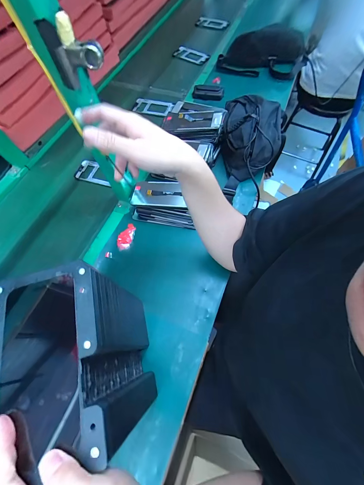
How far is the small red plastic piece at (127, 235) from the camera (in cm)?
52.5
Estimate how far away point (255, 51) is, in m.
0.715
